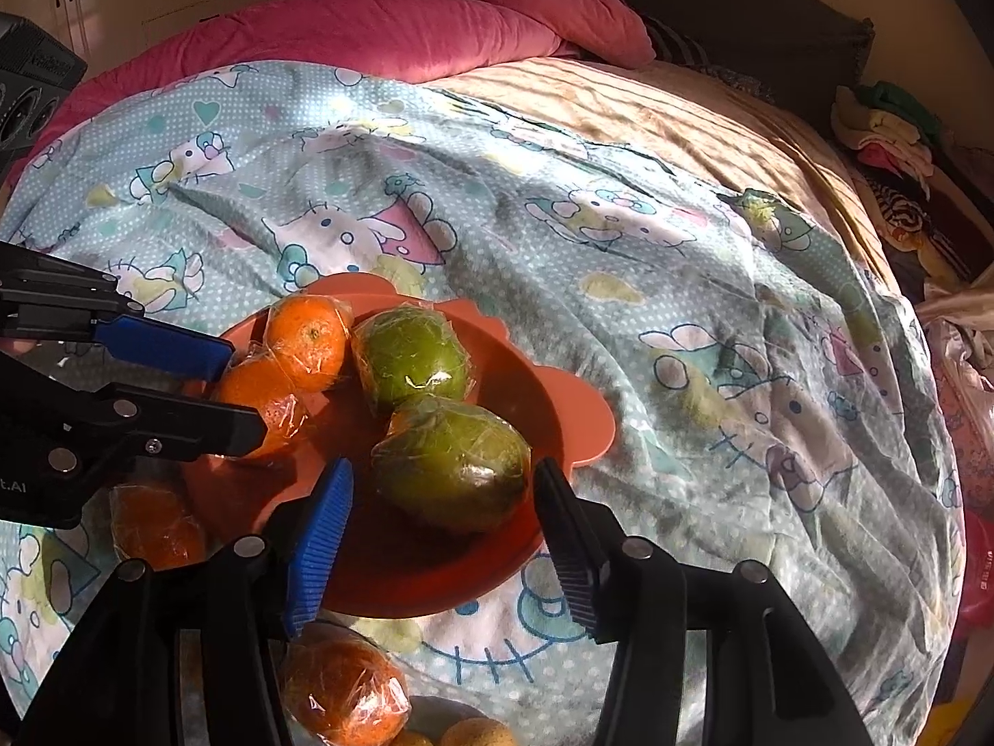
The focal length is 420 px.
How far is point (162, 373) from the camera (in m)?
0.17
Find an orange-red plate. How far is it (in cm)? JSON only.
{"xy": [570, 418], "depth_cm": 14.7}
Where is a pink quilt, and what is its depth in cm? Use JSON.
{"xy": [345, 35], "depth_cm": 40.6}
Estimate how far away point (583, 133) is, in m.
0.39
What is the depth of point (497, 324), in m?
0.19
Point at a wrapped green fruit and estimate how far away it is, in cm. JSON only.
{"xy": [454, 459], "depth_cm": 11.7}
